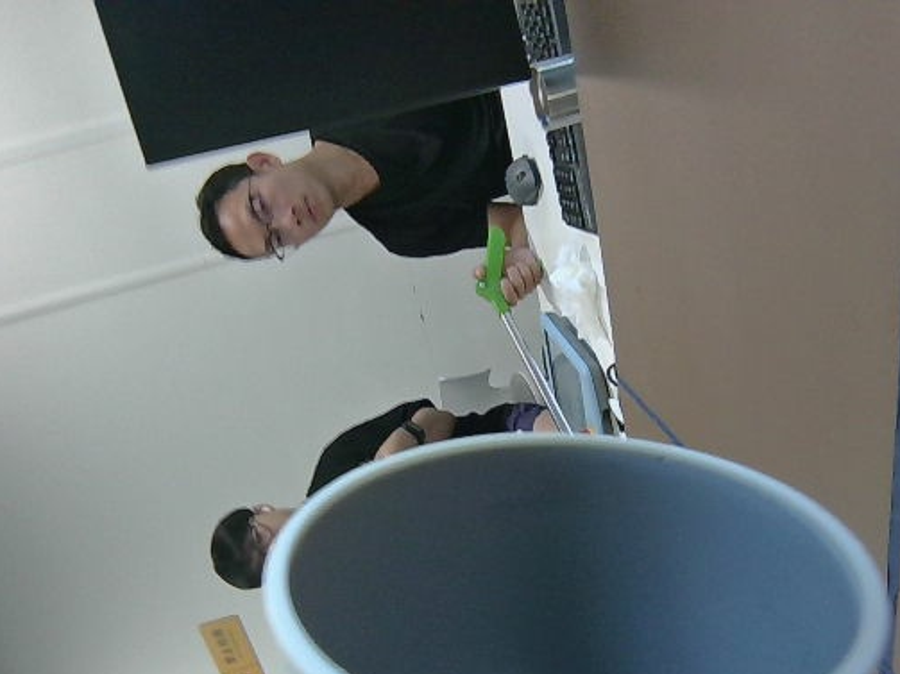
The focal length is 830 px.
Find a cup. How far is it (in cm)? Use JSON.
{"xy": [560, 644], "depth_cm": 15.8}
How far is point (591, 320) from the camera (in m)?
1.166
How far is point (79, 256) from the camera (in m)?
2.497
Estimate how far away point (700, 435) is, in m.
0.649
